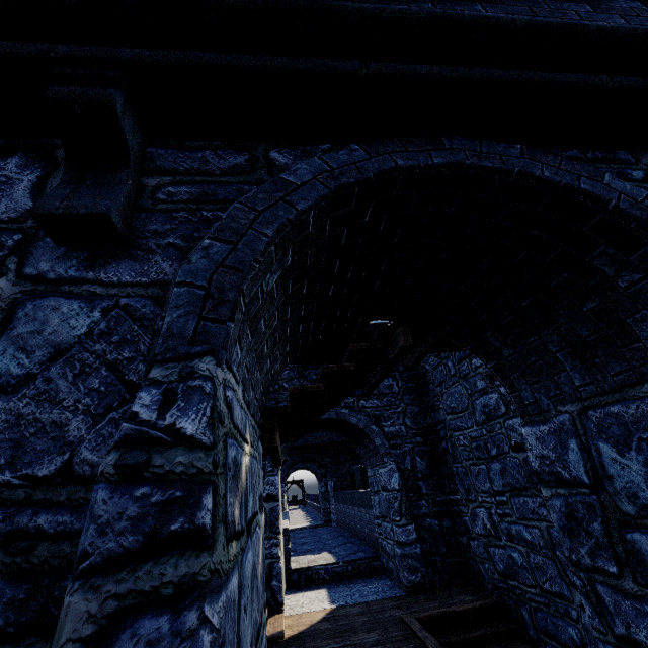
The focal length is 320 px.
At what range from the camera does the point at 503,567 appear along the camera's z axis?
6.48 m

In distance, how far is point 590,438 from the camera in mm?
2738

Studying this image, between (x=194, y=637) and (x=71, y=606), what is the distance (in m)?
0.33

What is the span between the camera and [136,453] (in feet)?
3.37

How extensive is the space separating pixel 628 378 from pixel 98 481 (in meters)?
3.28

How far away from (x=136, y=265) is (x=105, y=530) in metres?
1.13

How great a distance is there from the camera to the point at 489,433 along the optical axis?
669 centimetres

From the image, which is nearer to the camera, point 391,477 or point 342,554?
point 391,477

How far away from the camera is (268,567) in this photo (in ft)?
24.0

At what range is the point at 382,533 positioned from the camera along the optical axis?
9.14m

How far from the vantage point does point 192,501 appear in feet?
3.30

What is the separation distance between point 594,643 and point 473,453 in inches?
126

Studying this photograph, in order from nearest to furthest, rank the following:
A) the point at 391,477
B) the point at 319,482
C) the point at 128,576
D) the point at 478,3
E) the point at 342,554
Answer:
the point at 128,576
the point at 478,3
the point at 391,477
the point at 342,554
the point at 319,482

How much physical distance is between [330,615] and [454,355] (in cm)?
625

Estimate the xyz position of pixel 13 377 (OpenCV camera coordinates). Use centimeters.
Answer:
(-123, 21, 129)

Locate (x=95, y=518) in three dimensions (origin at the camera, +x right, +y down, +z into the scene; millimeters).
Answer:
(-658, 562, 934)

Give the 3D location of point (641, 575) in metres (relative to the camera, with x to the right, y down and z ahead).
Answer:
(2.35, 1.86, 2.40)

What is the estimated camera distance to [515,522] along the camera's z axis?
19.9 ft

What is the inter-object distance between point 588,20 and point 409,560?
9377 millimetres

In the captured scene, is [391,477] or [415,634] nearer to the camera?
[415,634]

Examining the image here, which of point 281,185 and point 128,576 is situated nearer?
point 128,576

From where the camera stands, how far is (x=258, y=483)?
2.55 meters

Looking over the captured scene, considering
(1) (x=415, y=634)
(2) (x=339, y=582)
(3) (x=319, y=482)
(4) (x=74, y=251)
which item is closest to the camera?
(4) (x=74, y=251)
